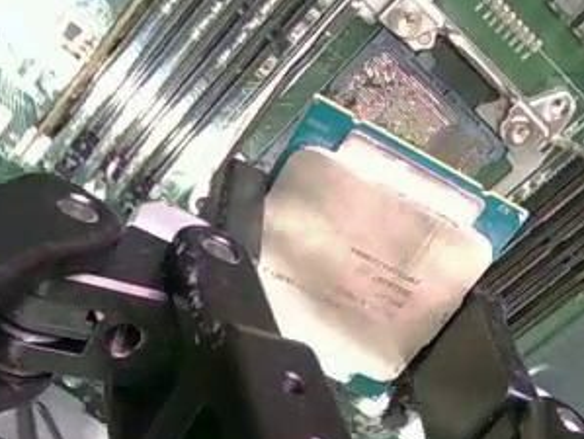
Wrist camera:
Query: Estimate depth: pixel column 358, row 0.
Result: I'd estimate 21 centimetres.
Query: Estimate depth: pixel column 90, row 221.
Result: I'd estimate 11 centimetres.
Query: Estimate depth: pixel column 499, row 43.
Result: I'd estimate 22 centimetres.
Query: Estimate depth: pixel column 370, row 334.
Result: I'd estimate 15 centimetres.
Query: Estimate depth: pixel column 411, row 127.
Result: I'd estimate 23 centimetres.
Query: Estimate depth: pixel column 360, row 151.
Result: I'd estimate 14 centimetres.
